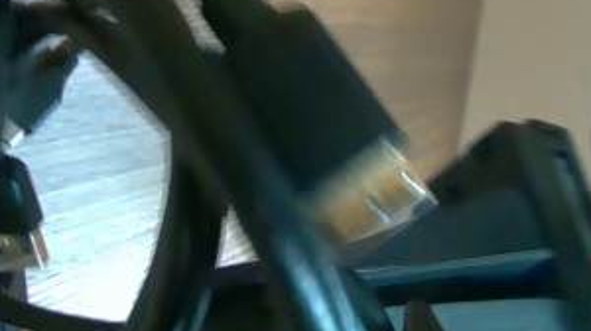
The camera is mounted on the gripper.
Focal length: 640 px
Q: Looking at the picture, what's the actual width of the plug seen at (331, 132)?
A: 0.013 m
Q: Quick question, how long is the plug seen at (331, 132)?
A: My estimate is 0.030 m.
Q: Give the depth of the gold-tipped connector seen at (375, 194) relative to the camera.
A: Looks like 0.077 m.
